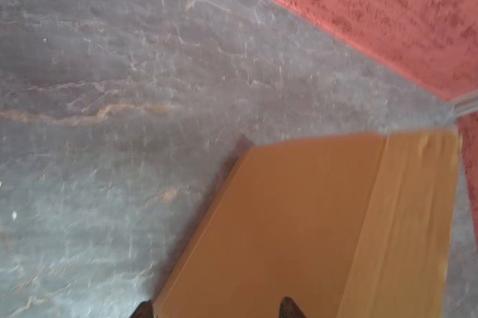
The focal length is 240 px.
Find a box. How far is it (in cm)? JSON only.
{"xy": [360, 228], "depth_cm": 15.4}
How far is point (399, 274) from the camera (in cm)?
13.0
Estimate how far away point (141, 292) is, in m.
0.249
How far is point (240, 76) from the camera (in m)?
0.360
